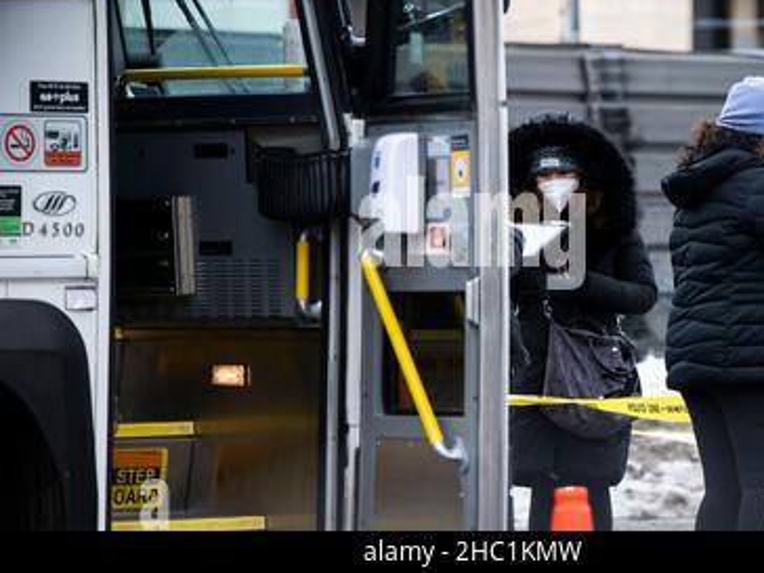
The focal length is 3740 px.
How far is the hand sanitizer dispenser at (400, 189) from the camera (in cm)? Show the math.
Opposite edges: (398, 132), (397, 233)
Physical span ≈ 27.3 cm
Span in pixels = √((398 - 397)² + (233 - 132)²) = 101 px
Distance = focal length × physical span / span in pixels = 3740 × 27.3 / 101 = 1010.9 cm
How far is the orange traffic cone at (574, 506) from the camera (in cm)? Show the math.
Opposite edges: (572, 486), (572, 531)
Physical span ≈ 11.9 cm
Span in pixels = 531 - 486 = 45 px
Distance = focal length × physical span / span in pixels = 3740 × 11.9 / 45 = 989.0 cm
